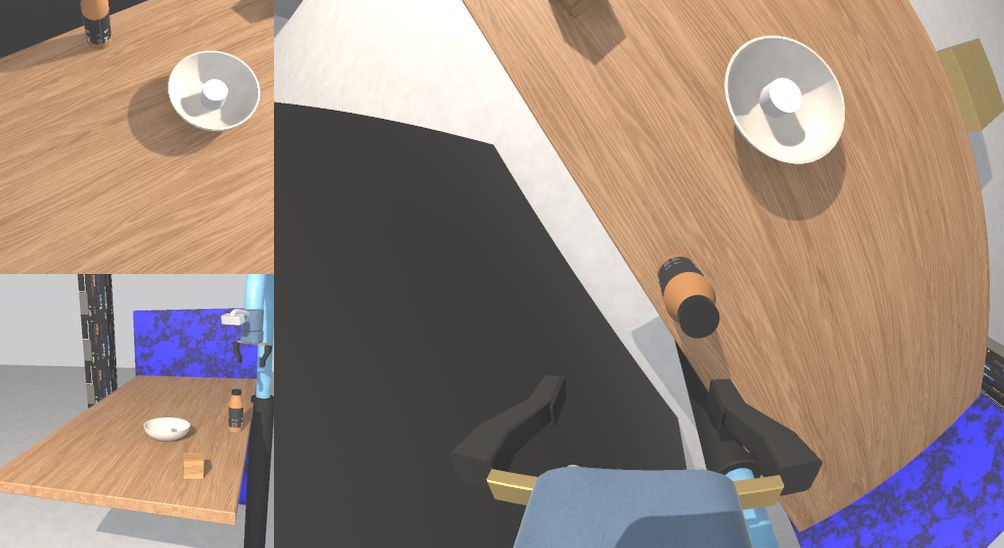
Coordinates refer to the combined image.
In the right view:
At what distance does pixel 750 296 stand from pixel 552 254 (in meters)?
0.735

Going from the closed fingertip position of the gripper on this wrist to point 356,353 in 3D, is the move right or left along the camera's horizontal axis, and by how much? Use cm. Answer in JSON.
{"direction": "left", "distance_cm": 29.2}

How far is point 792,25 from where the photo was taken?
10.78 inches

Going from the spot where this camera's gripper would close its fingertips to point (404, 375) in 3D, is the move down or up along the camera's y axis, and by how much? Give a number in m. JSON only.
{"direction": "down", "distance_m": 0.060}

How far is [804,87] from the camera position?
0.289 meters

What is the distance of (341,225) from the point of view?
0.890 ft

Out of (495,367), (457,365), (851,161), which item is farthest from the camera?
(495,367)

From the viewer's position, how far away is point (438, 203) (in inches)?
20.16

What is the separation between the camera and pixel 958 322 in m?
0.388

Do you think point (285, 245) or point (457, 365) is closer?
point (285, 245)

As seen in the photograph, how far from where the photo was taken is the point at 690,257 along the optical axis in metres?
0.349

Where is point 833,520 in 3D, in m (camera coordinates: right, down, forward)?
(0.472, 0.600, 0.506)

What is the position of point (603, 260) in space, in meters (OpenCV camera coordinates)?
(-0.121, -0.046, 1.067)

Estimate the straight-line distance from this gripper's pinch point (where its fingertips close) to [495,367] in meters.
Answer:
0.388

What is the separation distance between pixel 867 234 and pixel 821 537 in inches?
27.89

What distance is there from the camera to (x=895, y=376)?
0.409 m

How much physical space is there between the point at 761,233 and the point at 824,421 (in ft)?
1.129

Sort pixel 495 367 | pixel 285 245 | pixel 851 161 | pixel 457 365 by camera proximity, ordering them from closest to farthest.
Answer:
pixel 285 245 < pixel 851 161 < pixel 457 365 < pixel 495 367

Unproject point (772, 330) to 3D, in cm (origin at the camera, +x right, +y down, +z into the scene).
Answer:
(17.0, 7.1, 37.5)

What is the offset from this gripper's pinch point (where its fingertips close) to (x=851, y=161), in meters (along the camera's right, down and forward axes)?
(0.266, -0.194, 0.175)

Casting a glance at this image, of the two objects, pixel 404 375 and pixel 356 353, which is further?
pixel 404 375

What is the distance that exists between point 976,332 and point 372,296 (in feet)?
3.472

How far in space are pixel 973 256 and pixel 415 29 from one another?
1866mm

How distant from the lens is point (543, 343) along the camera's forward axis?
0.631 meters

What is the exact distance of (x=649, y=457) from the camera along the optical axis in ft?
2.519

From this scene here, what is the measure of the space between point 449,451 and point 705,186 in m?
0.415

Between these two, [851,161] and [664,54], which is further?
[851,161]
